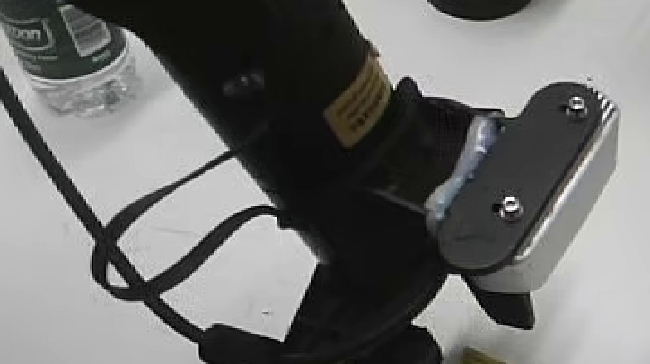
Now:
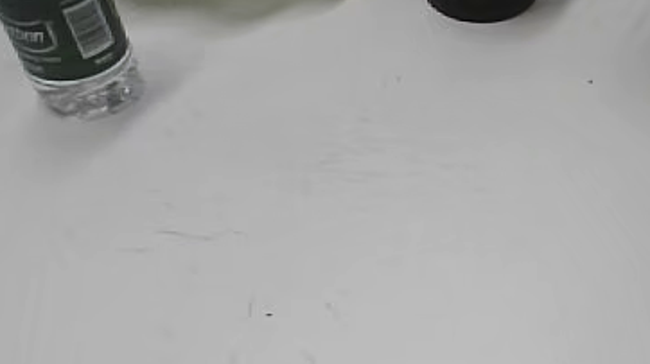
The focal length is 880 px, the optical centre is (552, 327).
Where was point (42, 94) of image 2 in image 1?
[39, 92]
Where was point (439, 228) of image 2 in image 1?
hidden
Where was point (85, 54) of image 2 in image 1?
[82, 52]
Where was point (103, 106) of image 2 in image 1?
[100, 104]
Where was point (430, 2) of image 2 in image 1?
[428, 0]
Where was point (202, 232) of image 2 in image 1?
[199, 230]
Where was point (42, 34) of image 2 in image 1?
[38, 32]
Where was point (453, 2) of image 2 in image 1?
[452, 0]
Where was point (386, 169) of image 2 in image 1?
hidden
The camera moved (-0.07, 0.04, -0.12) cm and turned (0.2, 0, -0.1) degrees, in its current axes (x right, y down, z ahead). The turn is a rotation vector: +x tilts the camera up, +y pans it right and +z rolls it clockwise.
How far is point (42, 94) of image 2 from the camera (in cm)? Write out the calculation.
Same point in image 1: (39, 92)
Lens distortion: small
With the camera's turn undone = (39, 92) rotated by (-0.2, 0, 0.1) degrees = (40, 94)
Disparity in x = 40 - 42 = -2 px, too small to triangulate
Depth ~ 50.0 cm
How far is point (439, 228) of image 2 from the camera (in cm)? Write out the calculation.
Same point in image 1: hidden, so can't triangulate
Depth ~ 46.4 cm
